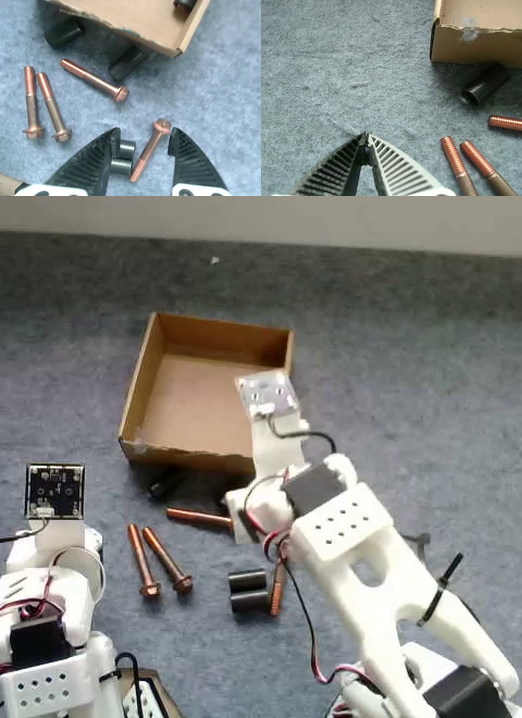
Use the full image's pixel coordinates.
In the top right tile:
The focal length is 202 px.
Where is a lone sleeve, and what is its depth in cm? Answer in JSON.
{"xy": [486, 84], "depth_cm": 15.6}
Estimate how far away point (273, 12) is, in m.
0.25
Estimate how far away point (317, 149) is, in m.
0.18
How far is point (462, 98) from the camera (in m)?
0.17
